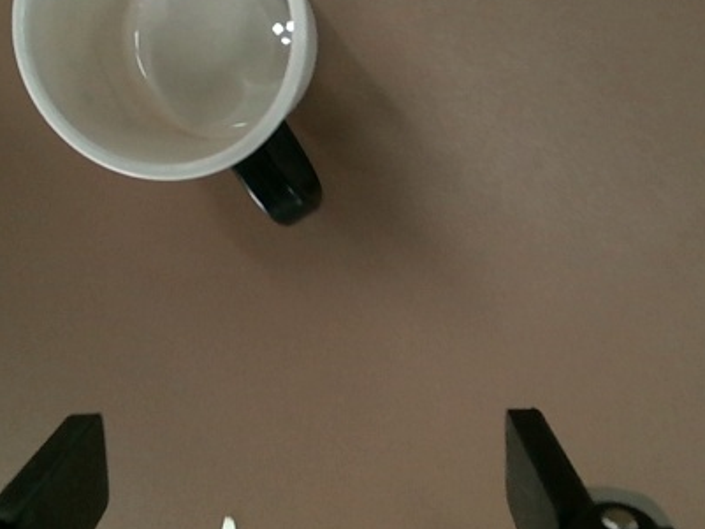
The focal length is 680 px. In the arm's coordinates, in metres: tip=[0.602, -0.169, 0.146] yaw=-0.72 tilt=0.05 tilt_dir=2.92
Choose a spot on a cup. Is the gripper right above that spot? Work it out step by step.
Cup: pixel (166, 34)
Spot straight below the gripper: (340, 256)
Gap right in the image ≈ -0.077 m
Gap up in the image ≈ 0.103 m
Image right, in the arm's axes = (cos(yaw), sin(yaw)) = (cos(-0.72), sin(-0.72)) = (0.752, -0.659)
Image up, in the arm's axes = (-sin(yaw), cos(yaw)) = (0.659, 0.752)
Move = gap right × image right + gap up × image up = -0.077 × (0.752, -0.659) + 0.103 × (0.659, 0.752) = (0.010, 0.128) m
Target = tip + move = (0.602, -0.169) + (0.010, 0.128) = (0.612, -0.041) m
Distance to move = √(0.010² + 0.128²) = 0.128 m
Lined up (within 0.02 m)? 0.128 ≥ 0.02, so no
